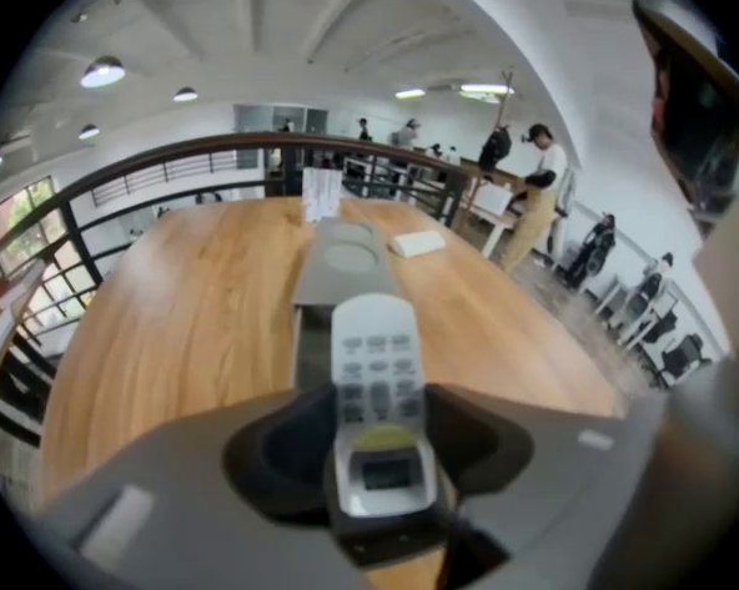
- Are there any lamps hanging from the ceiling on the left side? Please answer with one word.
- Yes
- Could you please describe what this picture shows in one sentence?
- A fisheye view shows a gripper holding a white remote control above a wooden table, with railings, chairs and people in a bright room behind it.
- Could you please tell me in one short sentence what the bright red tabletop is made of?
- The tabletop isn't bright red; it is light brown and looks like wood.
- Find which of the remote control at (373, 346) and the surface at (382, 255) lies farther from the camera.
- the surface at (382, 255)
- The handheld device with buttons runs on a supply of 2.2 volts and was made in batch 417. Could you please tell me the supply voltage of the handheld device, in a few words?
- 2.2 volts
